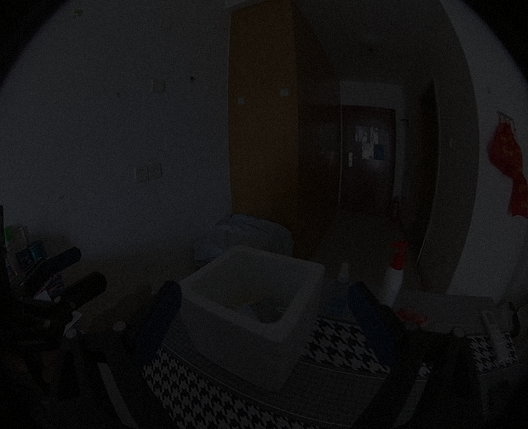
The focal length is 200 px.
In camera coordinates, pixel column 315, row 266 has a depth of 31 cm.
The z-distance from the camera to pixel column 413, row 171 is 218 cm.
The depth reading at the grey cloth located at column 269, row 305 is 34 cm.
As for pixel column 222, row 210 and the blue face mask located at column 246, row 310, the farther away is pixel column 222, row 210.
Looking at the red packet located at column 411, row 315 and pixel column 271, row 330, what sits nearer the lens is pixel column 271, row 330.
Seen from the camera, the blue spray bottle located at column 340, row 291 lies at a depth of 38 cm.
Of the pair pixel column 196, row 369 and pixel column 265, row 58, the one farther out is pixel column 265, row 58.
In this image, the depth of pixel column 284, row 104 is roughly 121 cm.
